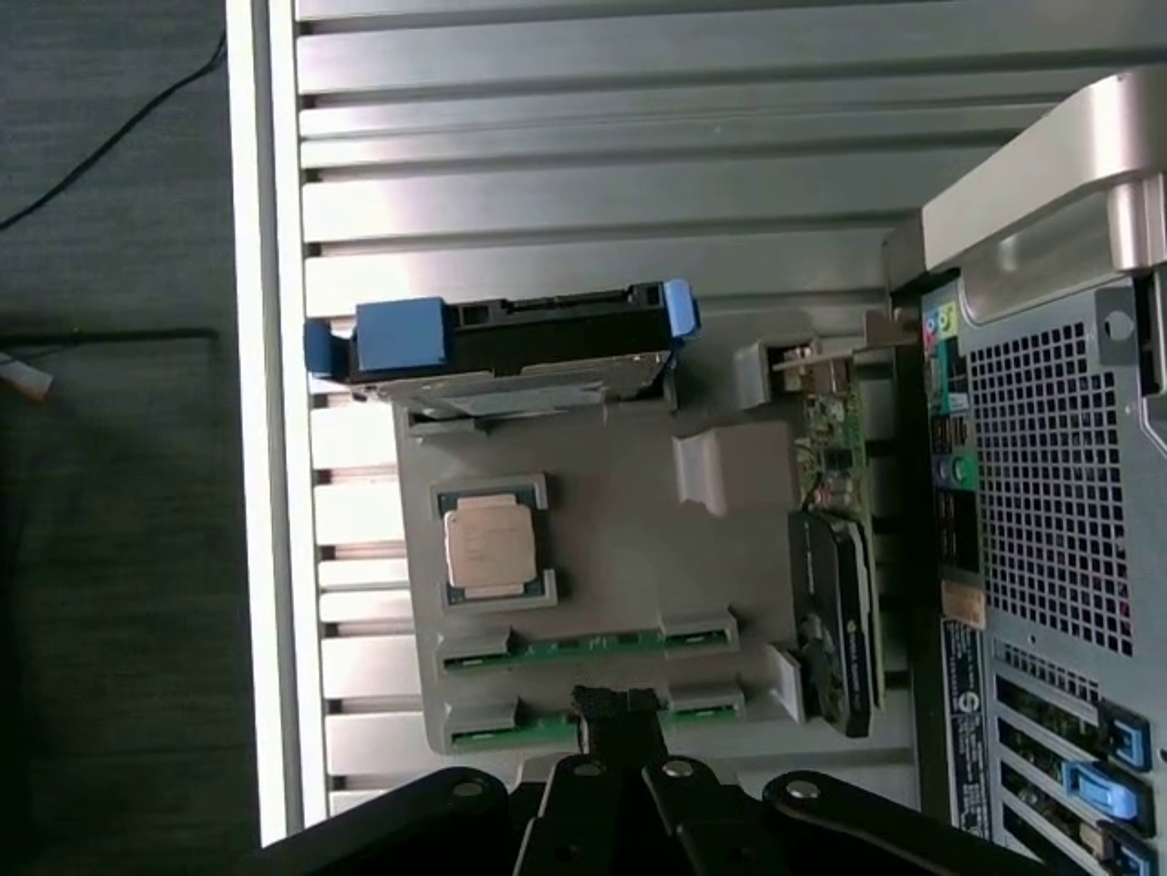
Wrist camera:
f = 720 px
**Question:** If the image is rotated 180 degrees, which side of the upright dark expansion card seen at (841, 619) does the processor chip seen at (493, 544) end up on: right or left?
**Answer:** right

**Question:** If you stuck a marker halfway between the processor chip seen at (493, 544) and the upright dark expansion card seen at (841, 619), which side of the marker would the processor chip seen at (493, 544) be on, right or left?
**Answer:** left

